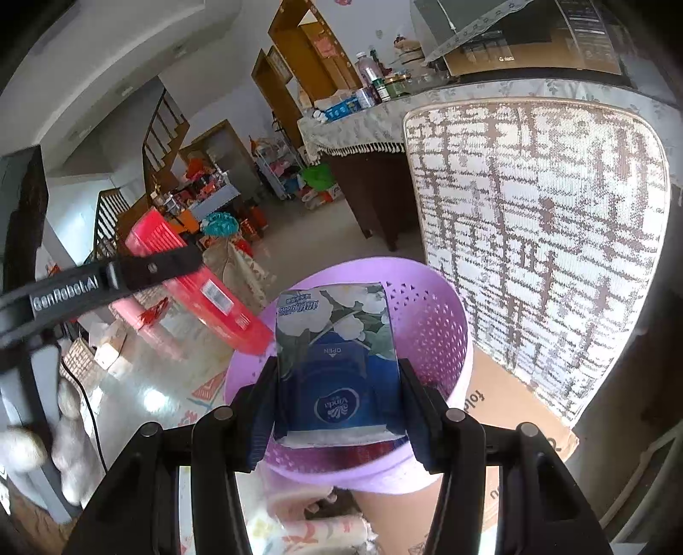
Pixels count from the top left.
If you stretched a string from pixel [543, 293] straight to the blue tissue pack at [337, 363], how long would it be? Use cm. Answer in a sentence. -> My estimate is 33.1 cm.
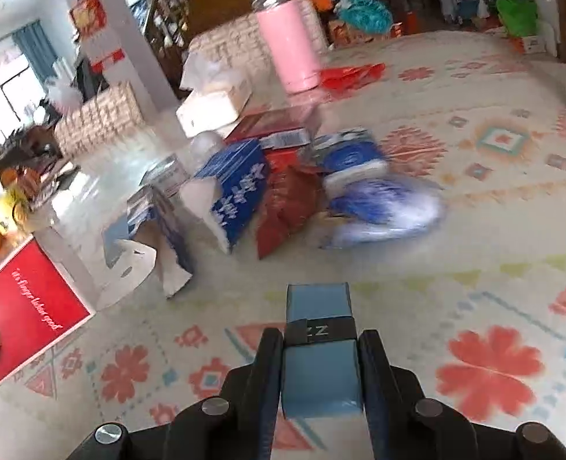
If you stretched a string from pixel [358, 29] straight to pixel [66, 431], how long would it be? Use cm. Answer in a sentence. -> My estimate is 267.3 cm.
